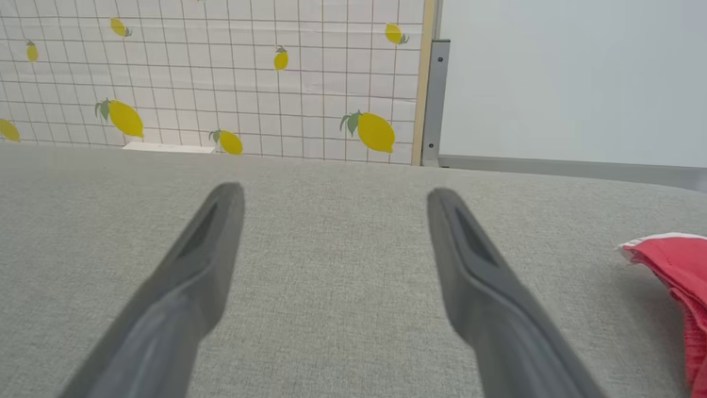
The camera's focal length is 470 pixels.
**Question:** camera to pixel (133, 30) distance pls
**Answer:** About 93.6 centimetres.

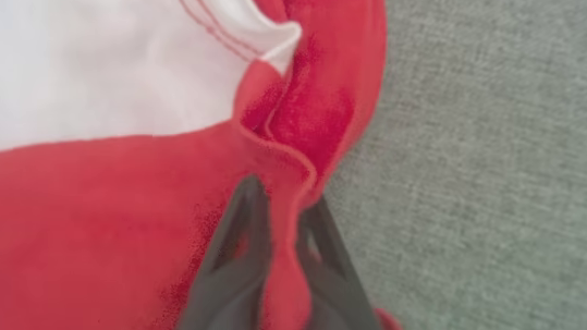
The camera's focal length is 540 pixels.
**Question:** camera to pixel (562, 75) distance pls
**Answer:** About 10.7 centimetres.

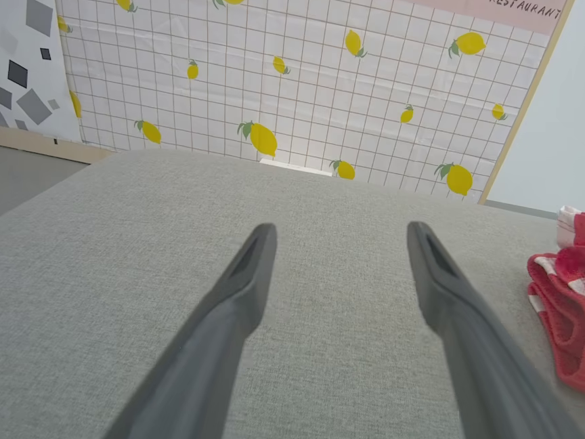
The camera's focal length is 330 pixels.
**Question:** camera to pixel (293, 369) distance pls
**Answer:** About 21.3 centimetres.

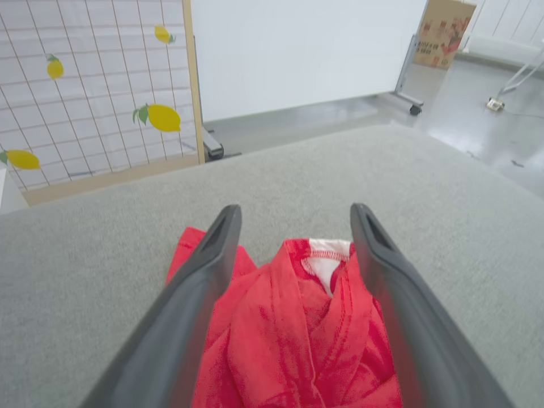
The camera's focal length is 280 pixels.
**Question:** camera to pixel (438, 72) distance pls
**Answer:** About 211.3 centimetres.

